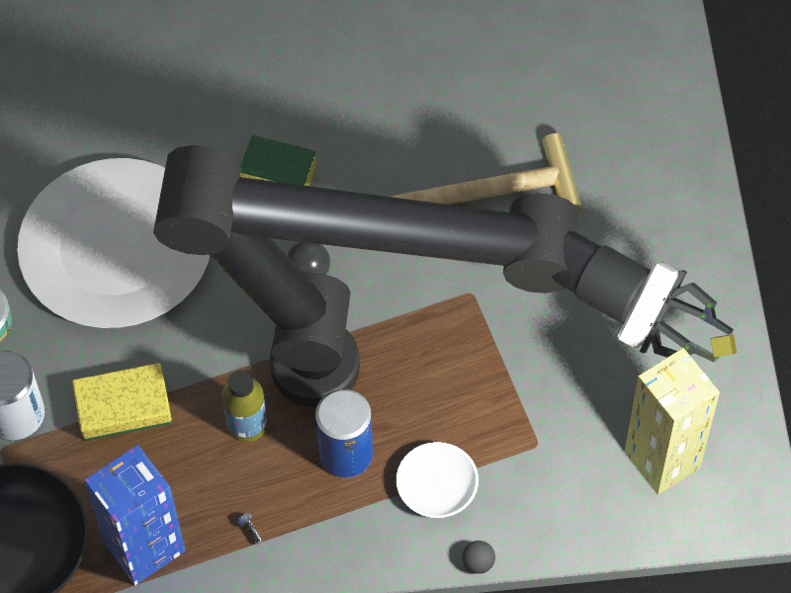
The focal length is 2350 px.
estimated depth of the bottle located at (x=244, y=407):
2.83 meters
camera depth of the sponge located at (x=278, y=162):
3.06 meters
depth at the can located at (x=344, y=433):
2.78 meters
